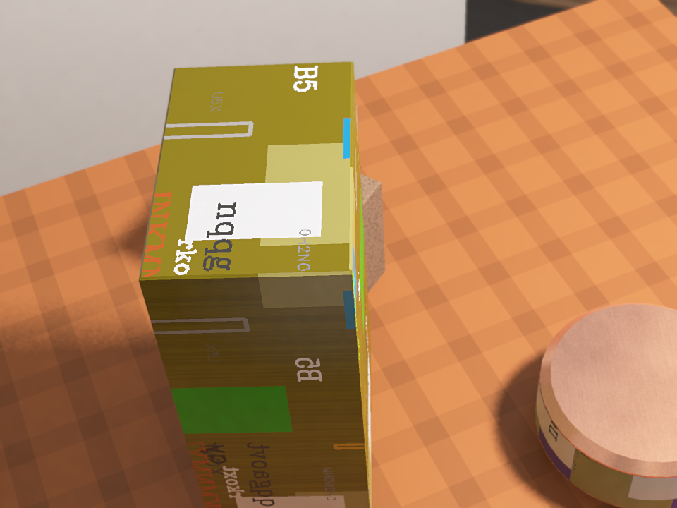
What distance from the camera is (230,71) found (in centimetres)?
40.2

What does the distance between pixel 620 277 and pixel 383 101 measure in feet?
0.56

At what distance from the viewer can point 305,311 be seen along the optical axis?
35.2 cm

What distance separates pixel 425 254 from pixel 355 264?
0.19 meters

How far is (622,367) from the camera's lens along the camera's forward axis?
0.47 metres

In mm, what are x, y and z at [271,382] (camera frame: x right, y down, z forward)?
(-22, 43, 381)

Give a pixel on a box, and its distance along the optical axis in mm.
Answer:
[264, 283], 343 mm

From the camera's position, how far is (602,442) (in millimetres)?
445

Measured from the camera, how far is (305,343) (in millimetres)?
365

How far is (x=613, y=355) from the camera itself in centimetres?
47.1

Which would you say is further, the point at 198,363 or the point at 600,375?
the point at 600,375

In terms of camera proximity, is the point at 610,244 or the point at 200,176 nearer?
the point at 200,176

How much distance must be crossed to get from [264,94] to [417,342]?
0.17 metres

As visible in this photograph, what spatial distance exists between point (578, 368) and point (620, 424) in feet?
0.10

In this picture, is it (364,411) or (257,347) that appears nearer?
(257,347)

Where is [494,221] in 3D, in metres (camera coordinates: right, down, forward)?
(0.078, -0.016, 0.571)

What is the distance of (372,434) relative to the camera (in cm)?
49.4

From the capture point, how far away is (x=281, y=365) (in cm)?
37.4
